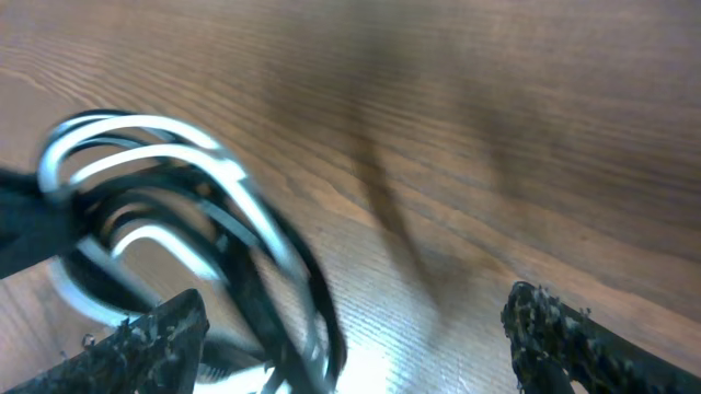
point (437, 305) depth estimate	9.0 inches
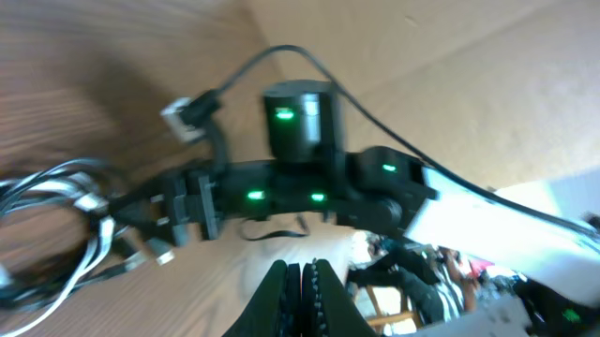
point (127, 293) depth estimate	12.2 inches
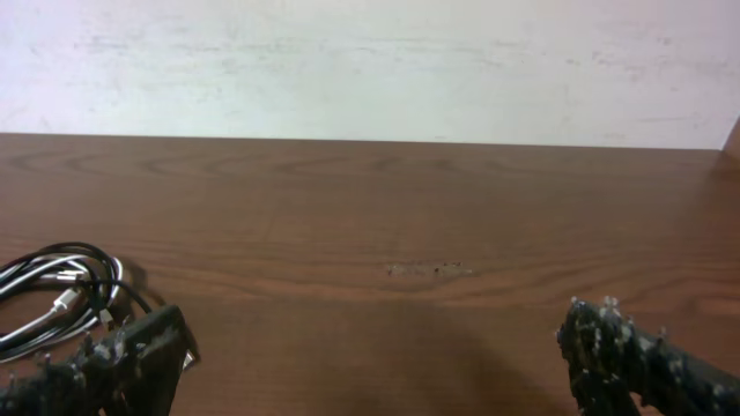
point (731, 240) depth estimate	15.4 inches
